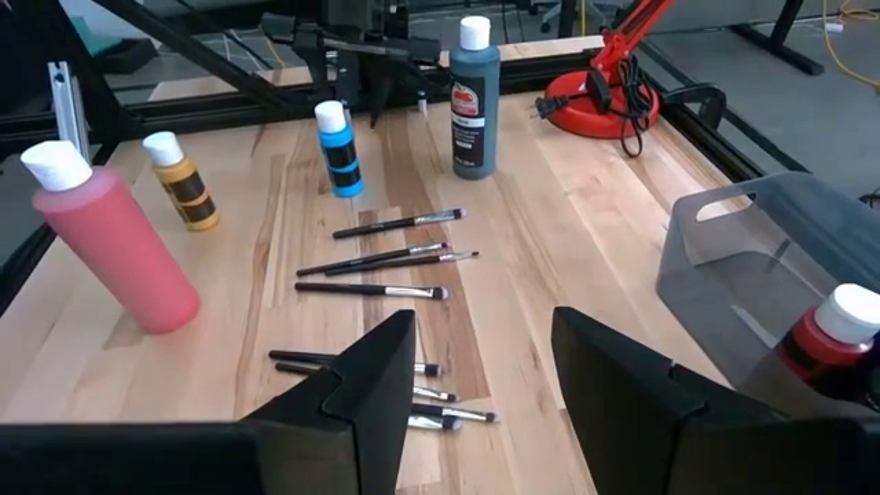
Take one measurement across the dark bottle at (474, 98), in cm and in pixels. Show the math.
Physical size ≈ 4.7 cm
Opposite edges: (451, 98), (498, 98)
Size in pixels = 498 - 451 = 47 px
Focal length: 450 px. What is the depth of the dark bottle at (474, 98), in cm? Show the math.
Depth = focal length · physical size / size in pixels = 450 · 4.7 / 47 = 45.0 cm
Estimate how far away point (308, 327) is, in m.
0.370
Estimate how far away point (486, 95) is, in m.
0.437
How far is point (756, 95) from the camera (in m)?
2.310
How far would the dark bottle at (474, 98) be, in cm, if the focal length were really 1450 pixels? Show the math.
Depth = focal length · physical size / size in pixels = 1450 · 4.7 / 47 = 145.0 cm
